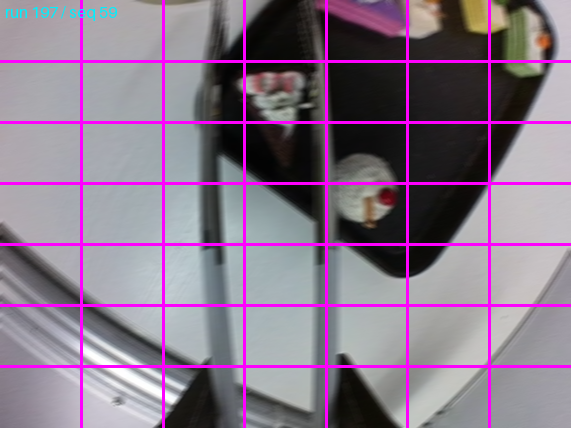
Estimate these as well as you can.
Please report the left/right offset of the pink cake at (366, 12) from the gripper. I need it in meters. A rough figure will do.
0.07 m right
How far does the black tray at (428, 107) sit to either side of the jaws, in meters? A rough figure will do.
0.13 m right
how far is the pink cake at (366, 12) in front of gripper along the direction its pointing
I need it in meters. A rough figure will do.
about 0.17 m
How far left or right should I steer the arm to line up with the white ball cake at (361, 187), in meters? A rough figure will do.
0.06 m right
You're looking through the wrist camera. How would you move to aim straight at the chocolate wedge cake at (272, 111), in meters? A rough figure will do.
0.00 m left, 0.06 m up
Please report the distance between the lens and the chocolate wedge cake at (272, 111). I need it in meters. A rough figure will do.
about 0.19 m
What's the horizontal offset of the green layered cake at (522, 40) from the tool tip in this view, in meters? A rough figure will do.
0.24 m right
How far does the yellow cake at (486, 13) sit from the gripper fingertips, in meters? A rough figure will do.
about 0.31 m
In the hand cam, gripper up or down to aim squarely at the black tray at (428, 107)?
up
